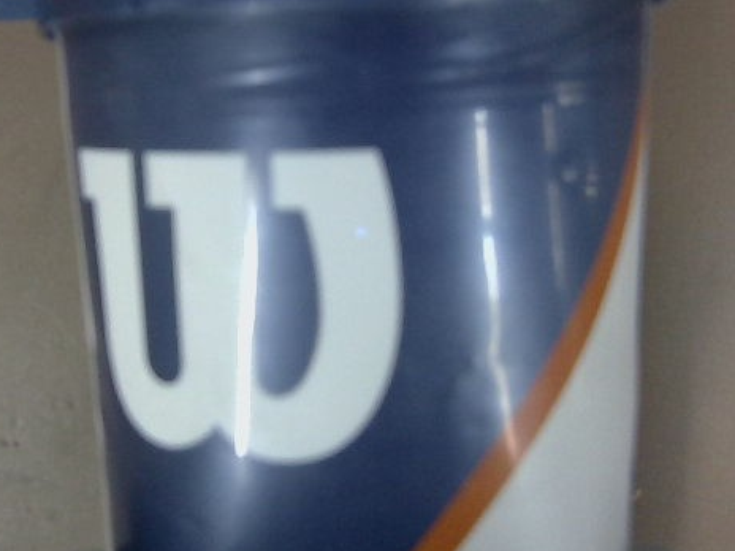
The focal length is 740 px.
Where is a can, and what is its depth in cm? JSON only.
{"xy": [357, 108], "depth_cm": 8.5}
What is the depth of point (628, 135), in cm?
9.4
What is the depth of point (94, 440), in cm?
17.4
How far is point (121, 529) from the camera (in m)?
0.11
